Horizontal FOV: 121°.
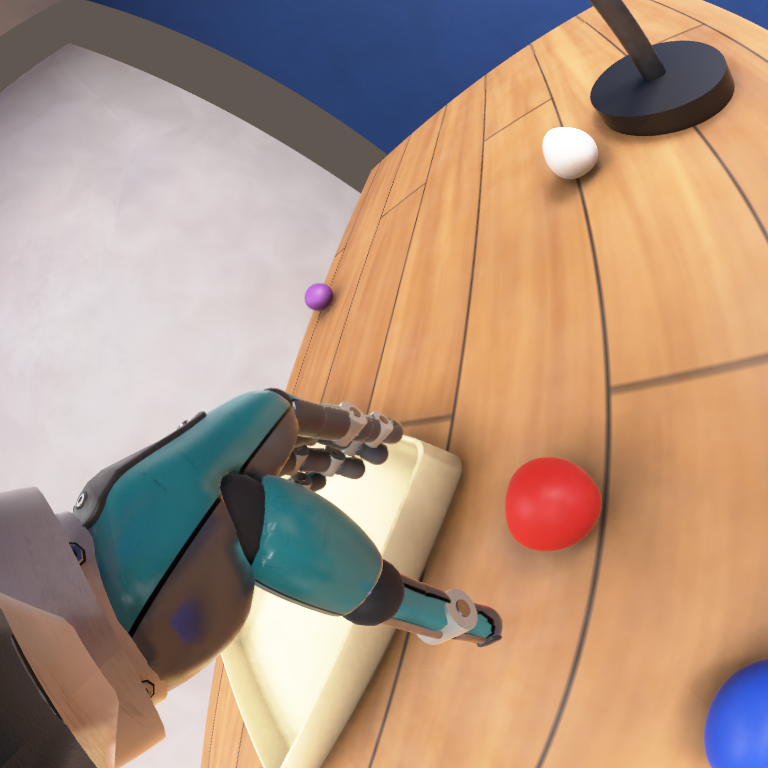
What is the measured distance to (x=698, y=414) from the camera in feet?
0.35

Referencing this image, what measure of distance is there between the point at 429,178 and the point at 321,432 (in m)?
0.43

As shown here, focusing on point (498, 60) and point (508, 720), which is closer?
point (508, 720)

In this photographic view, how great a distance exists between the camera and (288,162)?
2084mm

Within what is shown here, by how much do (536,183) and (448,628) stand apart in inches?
11.75

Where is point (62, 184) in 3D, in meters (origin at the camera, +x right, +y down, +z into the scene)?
(-1.692, -1.050, 1.175)

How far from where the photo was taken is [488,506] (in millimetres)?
175

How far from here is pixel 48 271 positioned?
3.750ft

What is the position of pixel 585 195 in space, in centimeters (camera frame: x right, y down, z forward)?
(13.6, -12.7, 19.7)

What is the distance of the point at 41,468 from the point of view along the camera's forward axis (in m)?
1.04

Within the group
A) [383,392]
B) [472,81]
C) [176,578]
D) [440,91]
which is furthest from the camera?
[440,91]

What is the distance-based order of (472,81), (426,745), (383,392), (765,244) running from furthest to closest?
1. (472,81)
2. (383,392)
3. (426,745)
4. (765,244)

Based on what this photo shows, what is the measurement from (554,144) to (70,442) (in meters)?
1.80

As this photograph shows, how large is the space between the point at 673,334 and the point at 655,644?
0.423 ft

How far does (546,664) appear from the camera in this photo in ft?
0.36

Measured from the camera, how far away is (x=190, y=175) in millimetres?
1655

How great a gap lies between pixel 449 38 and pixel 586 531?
2104mm

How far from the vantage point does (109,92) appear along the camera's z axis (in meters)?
1.31

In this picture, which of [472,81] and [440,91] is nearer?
[472,81]

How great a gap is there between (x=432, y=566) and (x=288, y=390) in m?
0.37

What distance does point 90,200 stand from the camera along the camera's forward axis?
4.214 feet

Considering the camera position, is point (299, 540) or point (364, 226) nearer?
point (299, 540)

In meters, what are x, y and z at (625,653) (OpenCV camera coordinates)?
(0.091, 0.102, 0.089)
